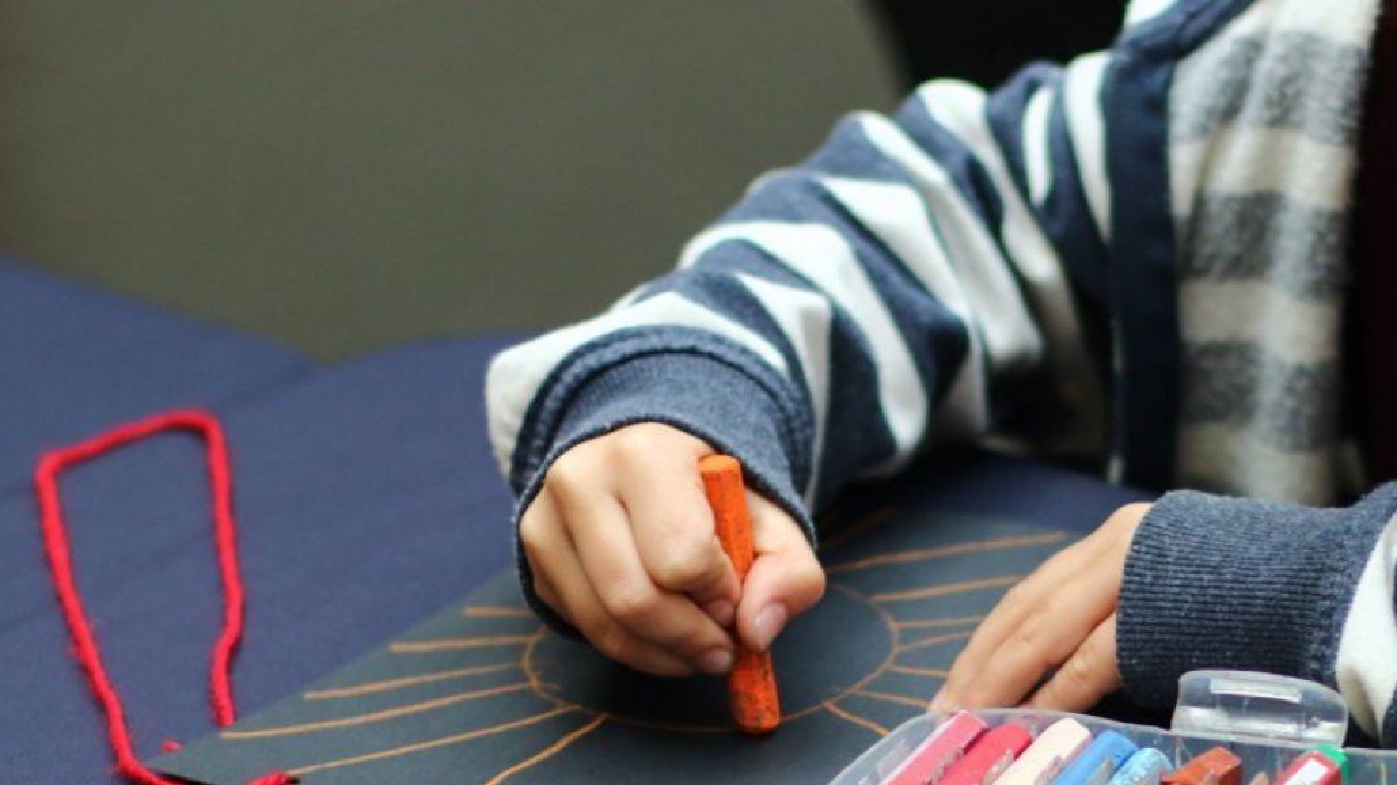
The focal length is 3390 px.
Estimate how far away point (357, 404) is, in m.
1.049
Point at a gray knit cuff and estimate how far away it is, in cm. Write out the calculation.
Location: (1234, 590)
Edge pixels: (1118, 625), (1369, 539)
Size in the image = √((1369 − 1118)² + (625 − 539)²) = 265 px
Actual size ≈ 6.1 cm
Depth = focal length × actual size / size in the image = 3390 × 6.1 / 265 = 78.0 cm
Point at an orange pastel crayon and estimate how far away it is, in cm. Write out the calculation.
Location: (741, 550)
Edge pixels: (721, 455), (760, 734)
Size in the image = √((760 − 721)² + (734 − 455)²) = 282 px
Actual size ≈ 6.7 cm
Depth = focal length × actual size / size in the image = 3390 × 6.7 / 282 = 80.5 cm
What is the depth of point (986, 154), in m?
0.983
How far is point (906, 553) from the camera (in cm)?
90.1
